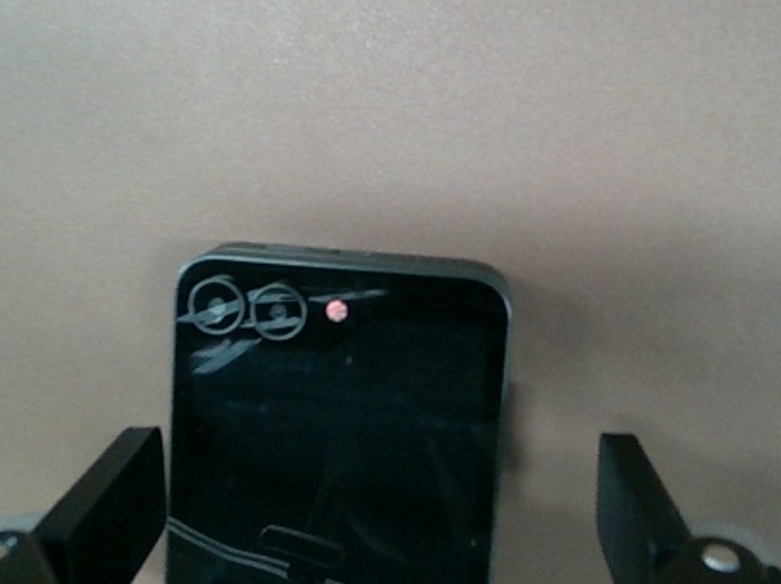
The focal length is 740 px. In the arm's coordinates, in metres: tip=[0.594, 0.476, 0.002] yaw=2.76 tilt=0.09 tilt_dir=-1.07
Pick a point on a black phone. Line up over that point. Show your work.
Black phone: at (340, 375)
Going straight down, the gripper lands at: (387, 451)
Offset right in the image ≈ -0.008 m
Offset up in the image ≈ 0.020 m
Image right, in the arm's axes = (cos(yaw), sin(yaw)) = (cos(2.76), sin(2.76)) = (-0.928, 0.372)
Image up, in the arm's axes = (-sin(yaw), cos(yaw)) = (-0.372, -0.928)
Move = offset right × image right + offset up × image up = -0.008 × (-0.928, 0.372) + 0.020 × (-0.372, -0.928) = (0.000, -0.022) m
Target = tip + move = (0.594, 0.476) + (0.000, -0.022) = (0.594, 0.454) m
Length of the move = √(0.000² + (-0.022)²) = 0.022 m
Lined up already (within 0.02 m)? 0.022 ≥ 0.02, so no
